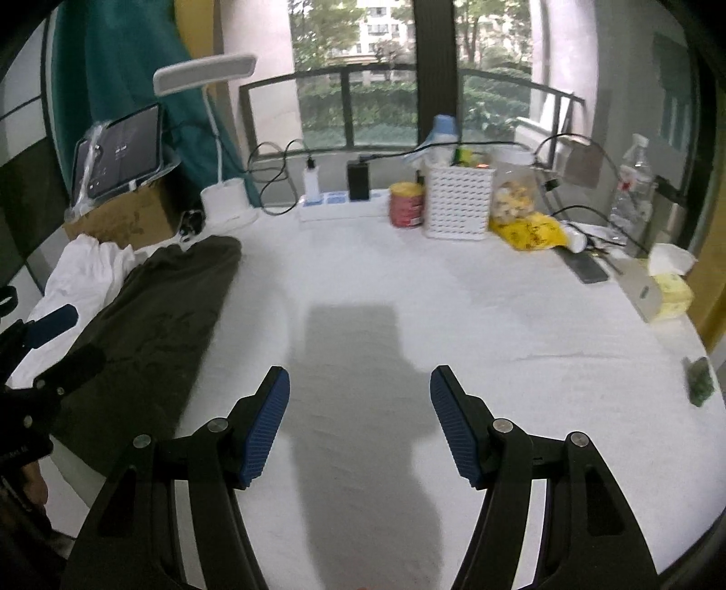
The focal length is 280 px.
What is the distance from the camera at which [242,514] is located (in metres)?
0.147

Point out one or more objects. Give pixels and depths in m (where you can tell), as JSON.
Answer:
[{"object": "tissue box", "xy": [667, 287]}, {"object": "yellow bag", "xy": [528, 232], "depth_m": 0.339}, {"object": "white desk lamp", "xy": [224, 199], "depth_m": 0.464}, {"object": "crumpled white garment", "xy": [86, 276]}, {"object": "red can", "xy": [407, 204], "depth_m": 0.405}, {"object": "power strip", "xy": [340, 206], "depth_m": 0.459}]

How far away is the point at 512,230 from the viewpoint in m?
0.362

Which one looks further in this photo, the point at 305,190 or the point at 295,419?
the point at 305,190

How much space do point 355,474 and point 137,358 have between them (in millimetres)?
259

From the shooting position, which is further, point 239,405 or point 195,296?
point 195,296

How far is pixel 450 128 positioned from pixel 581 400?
389 millimetres

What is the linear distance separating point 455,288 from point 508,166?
0.193 meters

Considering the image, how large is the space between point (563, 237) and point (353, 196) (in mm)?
350

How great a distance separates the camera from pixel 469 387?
218 mm

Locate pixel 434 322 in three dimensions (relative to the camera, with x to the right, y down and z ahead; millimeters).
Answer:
(77, 26, 278)

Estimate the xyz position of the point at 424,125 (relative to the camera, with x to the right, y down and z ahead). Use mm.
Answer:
(119, -313, 435)

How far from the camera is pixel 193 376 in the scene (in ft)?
0.767

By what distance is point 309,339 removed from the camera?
0.272 metres

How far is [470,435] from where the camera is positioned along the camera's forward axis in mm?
72

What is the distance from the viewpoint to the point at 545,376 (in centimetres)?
21.2

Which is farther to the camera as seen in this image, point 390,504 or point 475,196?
point 475,196

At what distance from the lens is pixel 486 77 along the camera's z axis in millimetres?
347
